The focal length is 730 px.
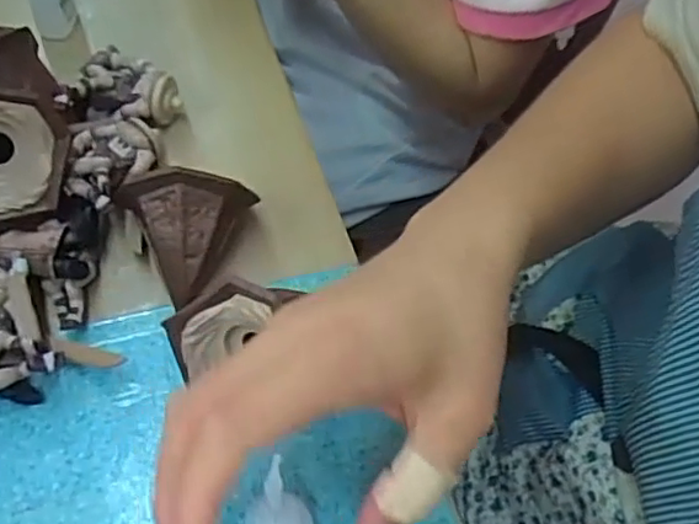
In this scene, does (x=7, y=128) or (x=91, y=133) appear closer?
(x=7, y=128)

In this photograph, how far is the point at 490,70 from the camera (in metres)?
0.499

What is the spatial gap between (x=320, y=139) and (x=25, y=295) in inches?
14.03

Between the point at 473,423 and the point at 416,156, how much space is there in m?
0.475

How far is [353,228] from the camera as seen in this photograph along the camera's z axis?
2.307 feet

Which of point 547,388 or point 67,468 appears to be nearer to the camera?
point 67,468

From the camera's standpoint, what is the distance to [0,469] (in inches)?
11.97

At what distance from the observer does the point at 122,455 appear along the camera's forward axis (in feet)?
1.017

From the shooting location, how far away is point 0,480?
30.2cm

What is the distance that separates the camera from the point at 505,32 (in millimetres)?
472

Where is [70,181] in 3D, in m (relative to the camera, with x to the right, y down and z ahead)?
(-0.139, -0.040, 0.362)

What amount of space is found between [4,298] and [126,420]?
0.256 ft

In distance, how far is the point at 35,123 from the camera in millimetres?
346

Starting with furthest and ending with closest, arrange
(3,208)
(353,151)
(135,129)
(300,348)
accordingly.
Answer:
(353,151), (135,129), (3,208), (300,348)

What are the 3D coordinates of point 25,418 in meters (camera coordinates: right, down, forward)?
(-0.142, 0.069, 0.317)

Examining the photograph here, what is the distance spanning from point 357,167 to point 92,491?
0.421 meters

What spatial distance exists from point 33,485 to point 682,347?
27.7 centimetres

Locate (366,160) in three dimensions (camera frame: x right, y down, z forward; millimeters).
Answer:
(15, -91, 663)

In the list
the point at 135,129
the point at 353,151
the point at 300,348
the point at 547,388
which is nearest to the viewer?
the point at 300,348

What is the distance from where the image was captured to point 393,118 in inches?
25.99

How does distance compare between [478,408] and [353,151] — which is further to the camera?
[353,151]

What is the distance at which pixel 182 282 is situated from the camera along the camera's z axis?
1.123ft

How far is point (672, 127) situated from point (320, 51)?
390mm
